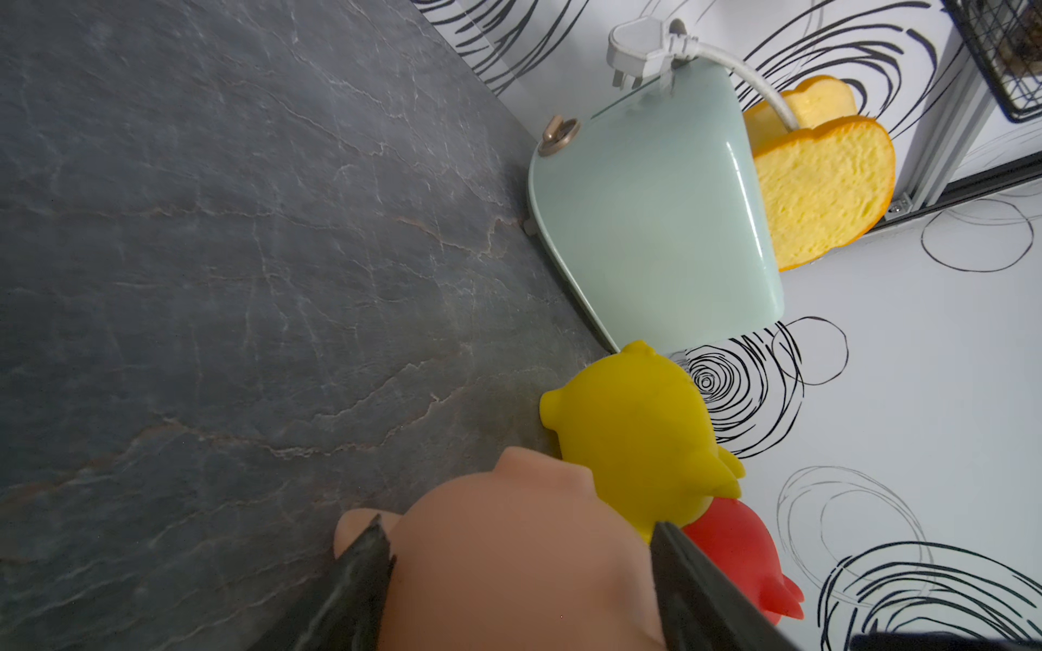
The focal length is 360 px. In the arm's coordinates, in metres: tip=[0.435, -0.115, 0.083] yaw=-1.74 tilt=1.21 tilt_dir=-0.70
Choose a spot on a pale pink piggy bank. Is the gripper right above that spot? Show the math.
Pale pink piggy bank: pixel (524, 568)
Spot straight below the gripper: (517, 535)
Gap right in the image ≈ -0.003 m
Gap up in the image ≈ -0.007 m
Image right, in the arm's axes = (cos(yaw), sin(yaw)) = (cos(-1.74), sin(-1.74)) = (-0.168, -0.986)
Image up, in the arm's axes = (-sin(yaw), cos(yaw)) = (0.986, -0.168)
Move = gap right × image right + gap up × image up = -0.003 × (-0.168, -0.986) + (-0.007) × (0.986, -0.168) = (-0.006, 0.004) m
Target = tip + move = (0.435, -0.115) + (-0.006, 0.004) = (0.429, -0.111) m
Distance to move = √((-0.006)² + 0.004²) = 0.007 m
Lined up (within 0.02 m)? 0.007 < 0.02, so yes
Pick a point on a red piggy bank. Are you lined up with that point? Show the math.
Red piggy bank: pixel (738, 557)
Spot straight below the gripper: (517, 535)
Gap right in the image ≈ 0.332 m
Gap up in the image ≈ -0.022 m
Image right, in the arm's axes = (cos(yaw), sin(yaw)) = (cos(-1.74), sin(-1.74)) = (-0.168, -0.986)
Image up, in the arm's axes = (-sin(yaw), cos(yaw)) = (0.986, -0.168)
Move = gap right × image right + gap up × image up = 0.332 × (-0.168, -0.986) + (-0.022) × (0.986, -0.168) = (-0.077, -0.324) m
Target = tip + move = (0.435, -0.115) + (-0.077, -0.324) = (0.358, -0.439) m
Distance to move = √((-0.077)² + (-0.324)²) = 0.333 m
Lined up (within 0.02 m)? 0.333 ≥ 0.02, so no
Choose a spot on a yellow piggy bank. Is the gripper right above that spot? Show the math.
Yellow piggy bank: pixel (631, 429)
Spot straight below the gripper: (517, 535)
Gap right in the image ≈ 0.131 m
Gap up in the image ≈ 0.050 m
Image right, in the arm's axes = (cos(yaw), sin(yaw)) = (cos(-1.74), sin(-1.74)) = (-0.168, -0.986)
Image up, in the arm's axes = (-sin(yaw), cos(yaw)) = (0.986, -0.168)
Move = gap right × image right + gap up × image up = 0.131 × (-0.168, -0.986) + 0.050 × (0.986, -0.168) = (0.027, -0.138) m
Target = tip + move = (0.435, -0.115) + (0.027, -0.138) = (0.462, -0.253) m
Distance to move = √(0.027² + (-0.138)²) = 0.141 m
Lined up (within 0.02 m)? 0.141 ≥ 0.02, so no
